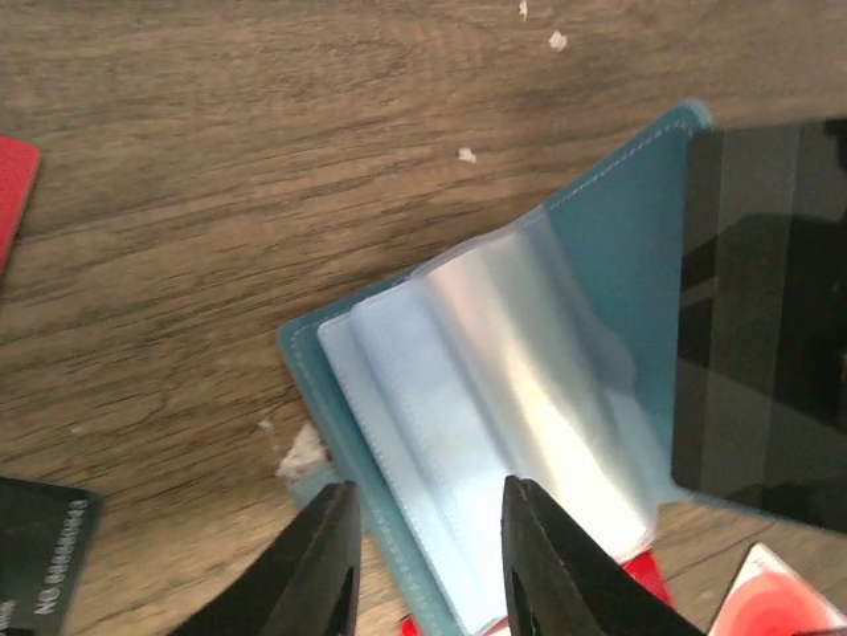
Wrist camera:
For alignment with the red card at <19, 158>, the direction of travel is left.
The gripper is lined up with the dark card at <48, 522> once it moves 9.8 centimetres left and 3.0 centimetres down.
Along the tool axis, the dark card at <48, 522> sits beyond the tool tip by 2.5 centimetres.
To be level with the red card at <19, 158>, the gripper must still advance 7.4 centimetres.
